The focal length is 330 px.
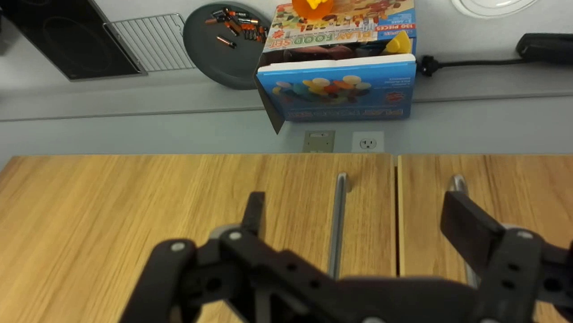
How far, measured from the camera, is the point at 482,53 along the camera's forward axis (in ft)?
2.42

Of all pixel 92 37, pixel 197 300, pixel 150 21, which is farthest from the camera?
pixel 92 37

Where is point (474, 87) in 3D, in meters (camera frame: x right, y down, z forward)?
(0.423, -0.170, 0.747)

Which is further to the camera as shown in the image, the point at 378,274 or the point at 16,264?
the point at 16,264

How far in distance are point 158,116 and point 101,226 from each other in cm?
70.2

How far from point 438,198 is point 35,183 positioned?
419mm

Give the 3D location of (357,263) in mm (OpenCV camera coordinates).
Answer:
(51, 74, 241)

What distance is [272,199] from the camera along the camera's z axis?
28.6 centimetres

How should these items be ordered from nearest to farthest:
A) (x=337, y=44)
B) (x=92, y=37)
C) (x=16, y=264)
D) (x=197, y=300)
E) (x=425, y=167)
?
(x=197, y=300), (x=425, y=167), (x=16, y=264), (x=337, y=44), (x=92, y=37)

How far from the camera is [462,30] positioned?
701mm

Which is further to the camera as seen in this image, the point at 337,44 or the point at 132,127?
the point at 132,127

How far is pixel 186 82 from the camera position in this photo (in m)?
0.97

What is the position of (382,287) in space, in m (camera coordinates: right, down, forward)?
(0.027, 0.035, 0.092)

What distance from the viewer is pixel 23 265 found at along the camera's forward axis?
0.31 metres

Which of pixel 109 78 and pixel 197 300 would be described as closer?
pixel 197 300

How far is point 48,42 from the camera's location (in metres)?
0.93

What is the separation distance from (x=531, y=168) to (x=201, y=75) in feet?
2.81

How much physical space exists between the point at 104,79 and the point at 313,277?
44.79 inches

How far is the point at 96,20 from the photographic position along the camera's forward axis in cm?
83.6

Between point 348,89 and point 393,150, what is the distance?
0.18 meters

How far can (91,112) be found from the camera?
3.411 feet

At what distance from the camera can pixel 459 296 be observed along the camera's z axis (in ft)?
0.29

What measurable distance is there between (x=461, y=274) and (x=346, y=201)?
0.311ft
